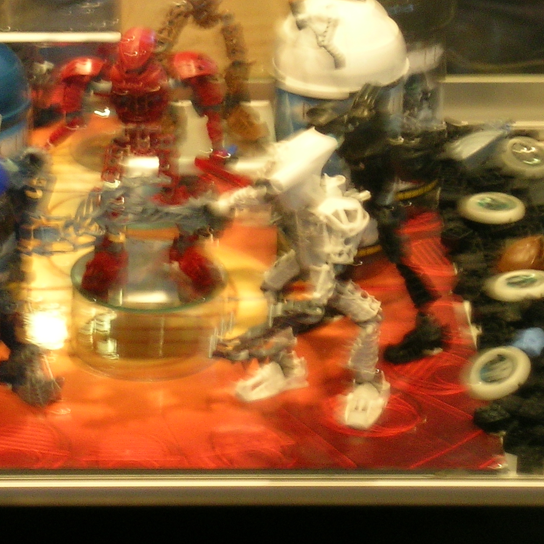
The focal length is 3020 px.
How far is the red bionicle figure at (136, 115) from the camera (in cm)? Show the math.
Edges: (50, 135), (223, 134)
Physical size ≈ 11.0 cm
Apparent size = √((223 - 50)² + (135 - 134)²) = 173 px
Distance = focal length · physical size / apparent size = 3020 · 11.0 / 173 = 192.0 cm
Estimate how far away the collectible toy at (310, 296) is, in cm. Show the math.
Edges: (314, 128), (343, 423)
Physical size ≈ 18.4 cm
Apparent size = √((343 - 314)² + (423 - 128)²) = 296 px
Distance = focal length · physical size / apparent size = 3020 · 18.4 / 296 = 187.7 cm
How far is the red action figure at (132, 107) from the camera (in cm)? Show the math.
Edges: (50, 135), (223, 133)
Physical size ≈ 10.9 cm
Apparent size = √((223 - 50)² + (135 - 133)²) = 173 px
Distance = focal length · physical size / apparent size = 3020 · 10.9 / 173 = 190.3 cm
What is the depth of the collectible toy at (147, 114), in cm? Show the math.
Edges: (49, 137), (223, 137)
Physical size ≈ 11.0 cm
Apparent size = 223 - 49 = 174 px
Distance = focal length · physical size / apparent size = 3020 · 11.0 / 174 = 190.9 cm
